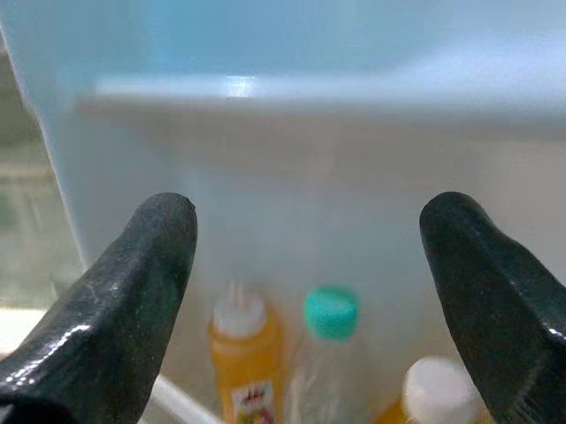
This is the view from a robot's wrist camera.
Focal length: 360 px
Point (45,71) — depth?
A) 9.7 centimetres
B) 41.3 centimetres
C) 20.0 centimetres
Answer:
C
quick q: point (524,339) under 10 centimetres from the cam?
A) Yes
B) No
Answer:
A
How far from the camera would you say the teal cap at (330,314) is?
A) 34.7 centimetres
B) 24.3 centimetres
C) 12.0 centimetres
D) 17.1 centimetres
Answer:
D
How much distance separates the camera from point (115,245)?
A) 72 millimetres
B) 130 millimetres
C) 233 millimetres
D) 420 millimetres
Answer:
A
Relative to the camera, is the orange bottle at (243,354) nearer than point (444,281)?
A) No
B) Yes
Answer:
A
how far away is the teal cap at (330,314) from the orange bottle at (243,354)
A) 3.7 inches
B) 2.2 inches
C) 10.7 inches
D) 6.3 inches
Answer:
A
